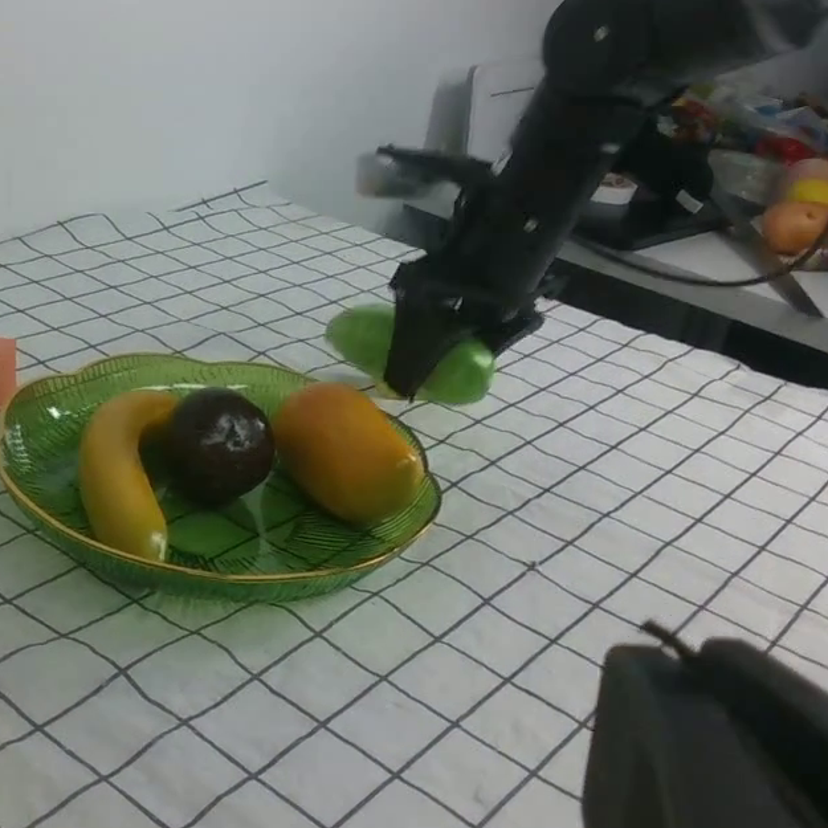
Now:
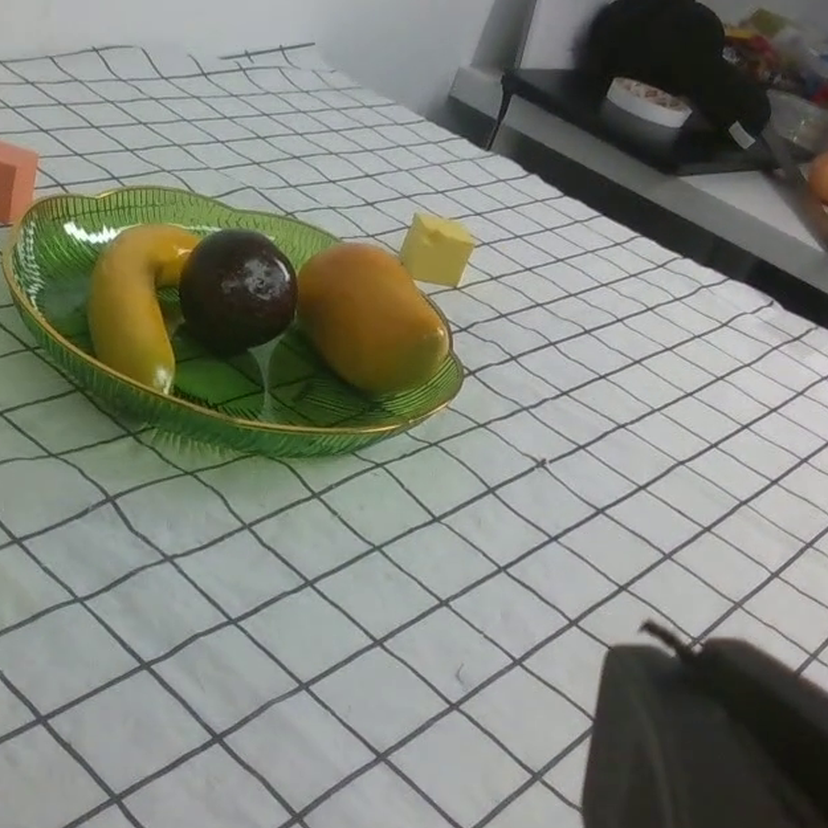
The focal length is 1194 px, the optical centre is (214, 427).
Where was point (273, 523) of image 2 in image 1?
[280, 669]
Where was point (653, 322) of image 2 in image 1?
[625, 404]
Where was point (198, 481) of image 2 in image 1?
[203, 639]
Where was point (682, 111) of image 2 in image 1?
[628, 188]
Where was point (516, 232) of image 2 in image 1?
hidden
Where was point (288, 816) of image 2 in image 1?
out of view
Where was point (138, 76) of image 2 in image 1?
[103, 241]
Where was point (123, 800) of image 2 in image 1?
out of view
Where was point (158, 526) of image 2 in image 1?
[170, 691]
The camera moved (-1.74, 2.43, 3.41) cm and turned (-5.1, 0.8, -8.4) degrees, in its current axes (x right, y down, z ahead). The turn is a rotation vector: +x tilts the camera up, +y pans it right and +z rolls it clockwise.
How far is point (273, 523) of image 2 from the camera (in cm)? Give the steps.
Same point in image 1: (280, 669)
Lens distortion: small
Without the rotation = (280, 669) rotated by (5.1, -0.8, 8.4) degrees = (235, 566)
Parallax in y = 566 - 523 = 43 px
Pixels from centre = 566 - 427 = 139 px
Depth = (focal length * move down - pixels from centre * move ahead) / parallax = (1194 * 2.43 - 139 * 3.41) / 43 = (2901.42 - 473.99) / 43 = 2427.43 / 43 = 56.5 cm
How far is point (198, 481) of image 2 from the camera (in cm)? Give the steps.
Same point in image 1: (203, 639)
Lens distortion: small
Without the rotation = (203, 639) rotated by (5.1, -0.8, 8.4) degrees = (164, 526)
Parallax in y = 526 - 481 = 45 px
Pixels from centre = 526 - 427 = 99 px
Depth = (focal length * move down - pixels from centre * move ahead) / parallax = (1194 * 2.43 - 99 * 3.41) / 45 = (2901.42 - 337.59) / 45 = 2563.83 / 45 = 57.0 cm
